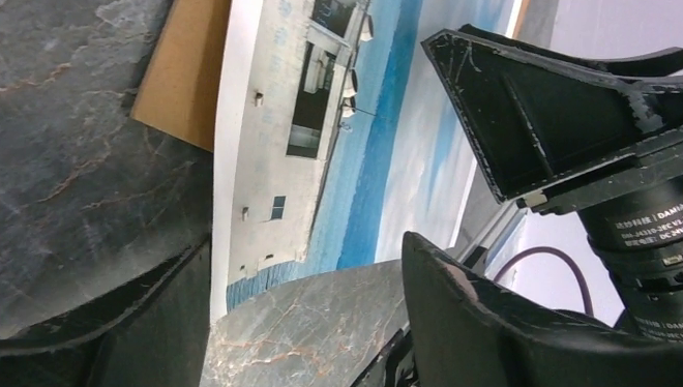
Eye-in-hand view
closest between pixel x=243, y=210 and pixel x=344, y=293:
Pixel x=243, y=210.
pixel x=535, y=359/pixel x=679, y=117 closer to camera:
Pixel x=535, y=359.
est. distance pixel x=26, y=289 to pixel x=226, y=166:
68mm.
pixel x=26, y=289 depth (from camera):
111mm.
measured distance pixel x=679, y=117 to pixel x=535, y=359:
157mm.
